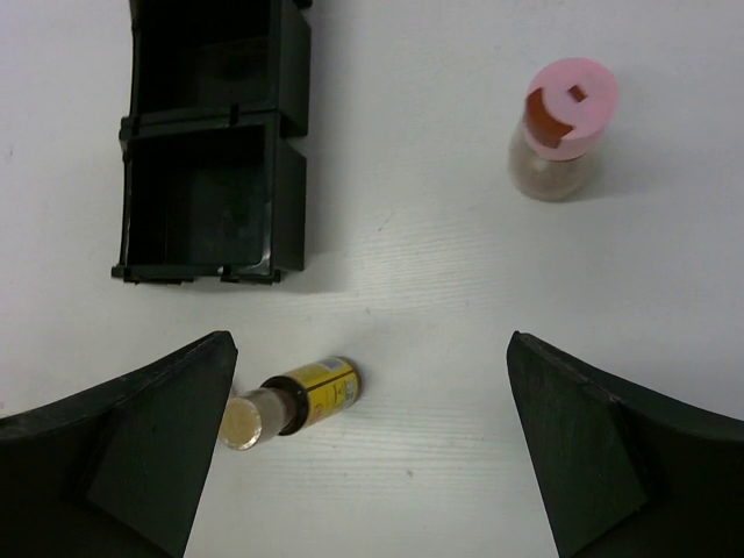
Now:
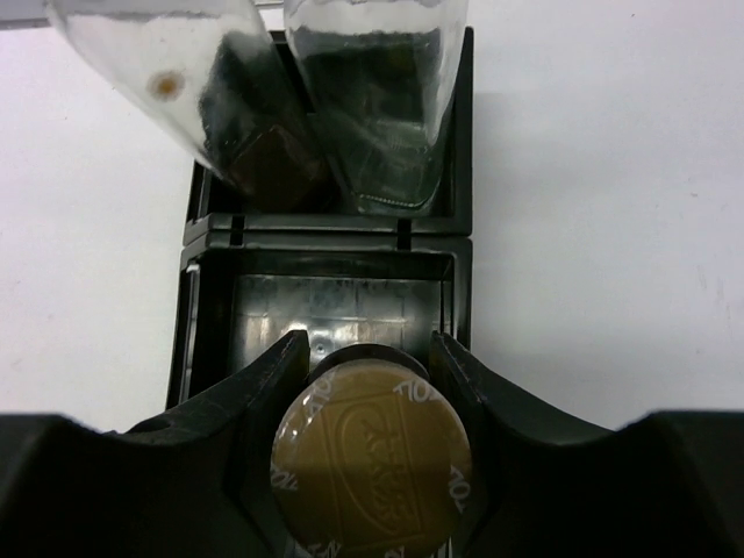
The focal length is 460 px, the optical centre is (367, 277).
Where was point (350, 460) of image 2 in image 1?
moved
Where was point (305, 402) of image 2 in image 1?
moved
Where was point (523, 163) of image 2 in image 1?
out of view
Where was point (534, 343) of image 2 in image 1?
[376, 61]
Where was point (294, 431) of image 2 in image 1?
moved
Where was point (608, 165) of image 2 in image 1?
out of view
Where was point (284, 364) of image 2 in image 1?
on the gripper
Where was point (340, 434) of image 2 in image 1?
moved
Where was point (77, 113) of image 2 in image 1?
out of view
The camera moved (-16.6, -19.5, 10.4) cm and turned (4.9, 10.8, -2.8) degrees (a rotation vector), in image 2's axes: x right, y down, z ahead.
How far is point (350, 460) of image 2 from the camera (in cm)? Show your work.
Same point in image 1: it moved, so can't triangulate
Estimated depth: about 8.3 cm
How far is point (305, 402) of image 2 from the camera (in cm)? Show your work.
Same point in image 1: it moved, so can't triangulate
Estimated depth: about 8.8 cm
